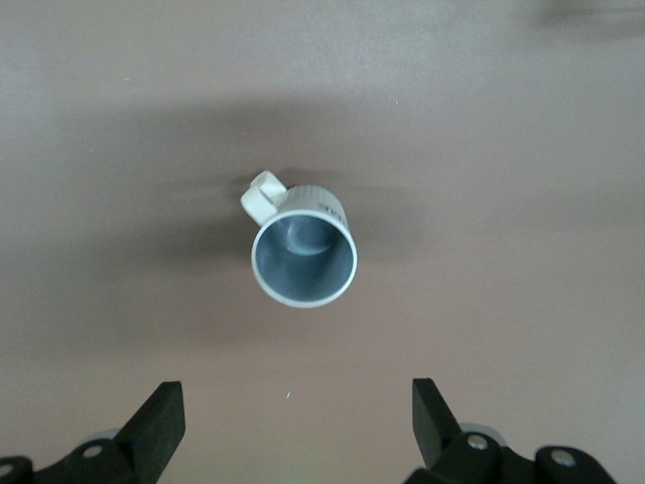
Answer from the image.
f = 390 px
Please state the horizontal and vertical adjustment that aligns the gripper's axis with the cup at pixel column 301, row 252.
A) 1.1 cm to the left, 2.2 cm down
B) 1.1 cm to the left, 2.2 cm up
B) 1.1 cm to the left, 2.2 cm up
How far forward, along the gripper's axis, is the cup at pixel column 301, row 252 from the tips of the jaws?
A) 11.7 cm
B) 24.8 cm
B) 24.8 cm
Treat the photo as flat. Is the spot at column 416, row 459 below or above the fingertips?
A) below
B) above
A) below
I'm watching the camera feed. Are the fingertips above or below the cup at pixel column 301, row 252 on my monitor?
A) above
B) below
B) below
